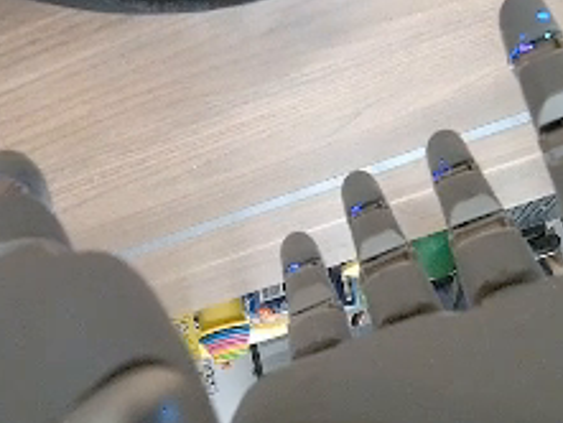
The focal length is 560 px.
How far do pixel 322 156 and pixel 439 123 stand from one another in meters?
0.078

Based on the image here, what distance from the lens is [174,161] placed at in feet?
1.000

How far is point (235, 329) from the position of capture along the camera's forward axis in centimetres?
85.0

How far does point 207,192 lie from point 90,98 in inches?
5.19

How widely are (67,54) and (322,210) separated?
28.1 cm

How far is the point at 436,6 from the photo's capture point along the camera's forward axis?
0.235 m

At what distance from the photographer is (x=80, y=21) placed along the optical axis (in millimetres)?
191

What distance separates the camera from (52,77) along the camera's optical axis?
0.214 metres

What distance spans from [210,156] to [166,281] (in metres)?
0.244

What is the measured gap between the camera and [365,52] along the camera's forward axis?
25.4 centimetres

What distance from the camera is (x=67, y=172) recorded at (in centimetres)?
28.5

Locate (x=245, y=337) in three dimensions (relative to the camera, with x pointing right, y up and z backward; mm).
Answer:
(-53, -174, -871)

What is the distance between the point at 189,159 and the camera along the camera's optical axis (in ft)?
1.005

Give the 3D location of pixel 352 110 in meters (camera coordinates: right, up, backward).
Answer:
(0.039, 0.051, -0.305)

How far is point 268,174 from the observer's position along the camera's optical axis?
0.355m

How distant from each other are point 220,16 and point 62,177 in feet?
0.429

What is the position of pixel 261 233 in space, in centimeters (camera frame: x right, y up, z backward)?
(-1.6, -1.5, -46.3)
